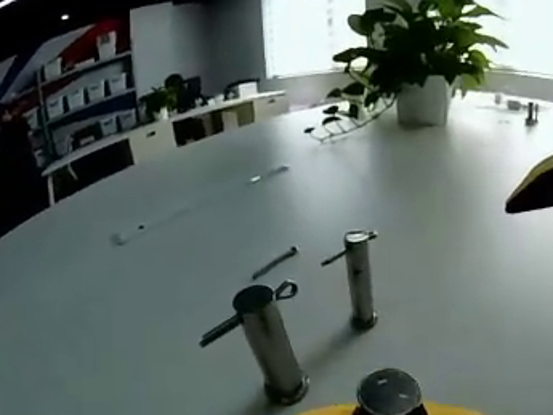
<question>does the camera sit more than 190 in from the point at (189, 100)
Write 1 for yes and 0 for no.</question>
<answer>0</answer>
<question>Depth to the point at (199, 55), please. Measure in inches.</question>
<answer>202.3 in</answer>
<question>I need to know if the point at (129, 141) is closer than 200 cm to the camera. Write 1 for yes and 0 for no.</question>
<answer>0</answer>
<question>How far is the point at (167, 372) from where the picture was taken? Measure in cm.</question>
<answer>19.9 cm</answer>
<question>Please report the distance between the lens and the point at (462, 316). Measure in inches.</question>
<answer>7.2 in</answer>
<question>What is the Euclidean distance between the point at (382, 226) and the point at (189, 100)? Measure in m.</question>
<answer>3.650 m</answer>
